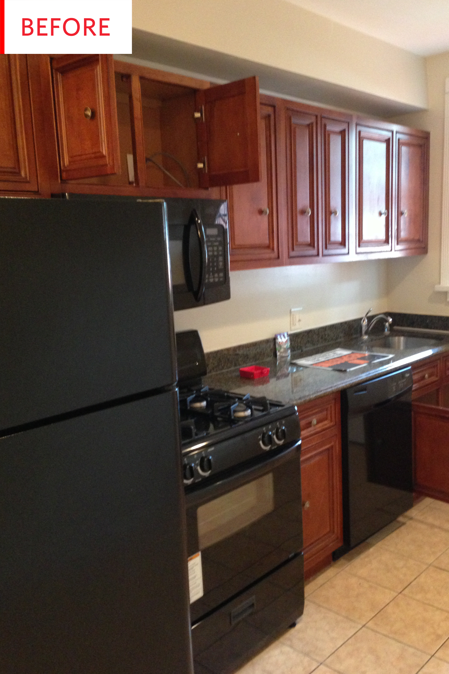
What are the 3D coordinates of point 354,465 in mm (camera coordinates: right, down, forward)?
(612, 602, 2549)

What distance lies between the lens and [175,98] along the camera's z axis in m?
2.26

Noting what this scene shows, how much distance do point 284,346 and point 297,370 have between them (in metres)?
0.32

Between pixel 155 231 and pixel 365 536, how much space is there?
6.85 feet

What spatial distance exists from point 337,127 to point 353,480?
1800 mm

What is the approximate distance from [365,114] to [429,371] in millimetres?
1716

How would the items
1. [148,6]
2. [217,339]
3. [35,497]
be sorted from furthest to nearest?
[217,339], [148,6], [35,497]

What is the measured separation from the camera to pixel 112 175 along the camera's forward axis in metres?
1.99

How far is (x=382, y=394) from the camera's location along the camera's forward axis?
2.67 m

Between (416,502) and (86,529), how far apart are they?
2.56 metres

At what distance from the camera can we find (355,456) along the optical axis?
2.55 metres

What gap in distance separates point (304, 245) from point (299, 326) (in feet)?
2.07

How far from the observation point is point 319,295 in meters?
3.35

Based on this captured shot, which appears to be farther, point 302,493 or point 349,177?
point 349,177

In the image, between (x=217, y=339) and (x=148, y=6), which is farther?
(x=217, y=339)

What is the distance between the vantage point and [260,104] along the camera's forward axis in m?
2.32

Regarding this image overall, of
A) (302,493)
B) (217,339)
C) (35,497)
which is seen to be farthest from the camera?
(217,339)

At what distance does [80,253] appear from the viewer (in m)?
1.04

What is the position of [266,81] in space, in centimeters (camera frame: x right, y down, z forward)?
(21, -126, 268)

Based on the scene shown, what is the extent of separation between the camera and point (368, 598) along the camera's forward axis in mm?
2350

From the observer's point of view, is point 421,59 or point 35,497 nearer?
point 35,497

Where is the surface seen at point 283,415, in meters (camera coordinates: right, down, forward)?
(0.22, 0.30, 2.04)

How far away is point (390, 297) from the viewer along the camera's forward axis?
12.9ft
